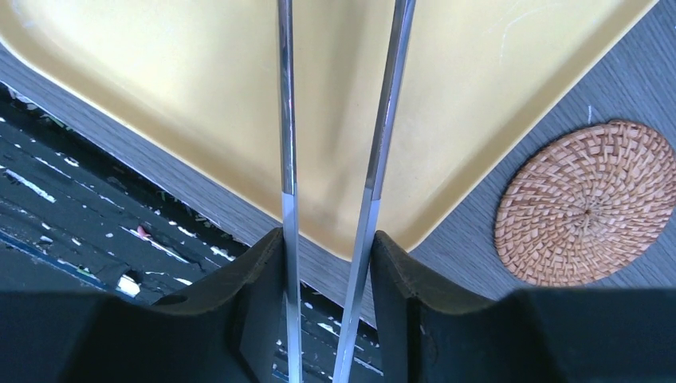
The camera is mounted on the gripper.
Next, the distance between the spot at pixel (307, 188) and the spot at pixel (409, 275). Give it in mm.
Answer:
98 mm.
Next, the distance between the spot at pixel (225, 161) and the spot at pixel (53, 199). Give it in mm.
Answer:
92 mm.
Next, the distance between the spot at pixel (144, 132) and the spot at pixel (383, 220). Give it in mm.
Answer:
126 mm.
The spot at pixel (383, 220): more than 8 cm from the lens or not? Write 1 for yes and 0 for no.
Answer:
1
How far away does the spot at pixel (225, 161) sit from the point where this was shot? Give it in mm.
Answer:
170 mm.
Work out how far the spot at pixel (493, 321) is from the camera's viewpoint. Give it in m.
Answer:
0.041 m.
